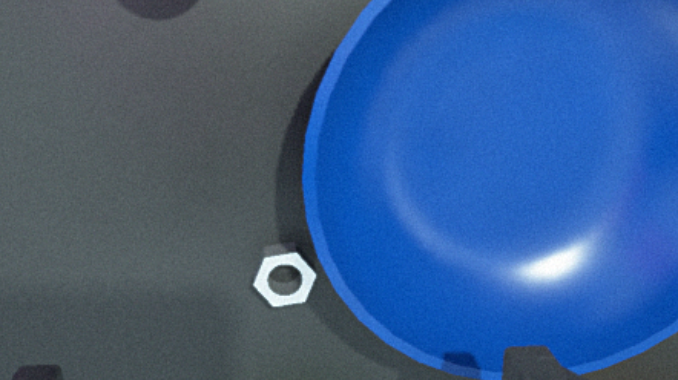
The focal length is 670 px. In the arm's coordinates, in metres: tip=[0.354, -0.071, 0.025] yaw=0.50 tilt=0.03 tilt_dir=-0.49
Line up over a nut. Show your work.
Nut: at (287, 288)
Where the gripper would land: (274, 256)
Offset right in the image ≈ 0.003 m
Offset up in the image ≈ -0.009 m
Image right, in the arm's axes = (cos(yaw), sin(yaw)) = (cos(0.50), sin(0.50)) = (0.878, 0.479)
Image up, in the arm's axes = (-sin(yaw), cos(yaw)) = (-0.479, 0.878)
Move = offset right · image right + offset up · image up = 0.003 · (0.878, 0.479) + (-0.009) · (-0.479, 0.878) = (0.007, -0.006) m
Target = tip + move = (0.354, -0.071) + (0.007, -0.006) = (0.361, -0.077) m
Distance to move = √(0.007² + (-0.006)²) = 0.009 m
Lined up to begin with (within 0.02 m)? 0.009 < 0.02, so yes
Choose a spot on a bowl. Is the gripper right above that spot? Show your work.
Bowl: at (545, 138)
Where the gripper would land: (274, 256)
Offset right in the image ≈ 0.077 m
Offset up in the image ≈ 0.034 m
Image right, in the arm's axes = (cos(yaw), sin(yaw)) = (cos(0.50), sin(0.50)) = (0.878, 0.479)
Image up, in the arm's axes = (-sin(yaw), cos(yaw)) = (-0.479, 0.878)
Move = offset right · image right + offset up · image up = 0.077 · (0.878, 0.479) + 0.034 · (-0.479, 0.878) = (0.051, 0.067) m
Target = tip + move = (0.354, -0.071) + (0.051, 0.067) = (0.405, -0.004) m
Distance to move = √(0.051² + 0.067²) = 0.084 m
Lined up (within 0.02 m)? 0.084 ≥ 0.02, so no
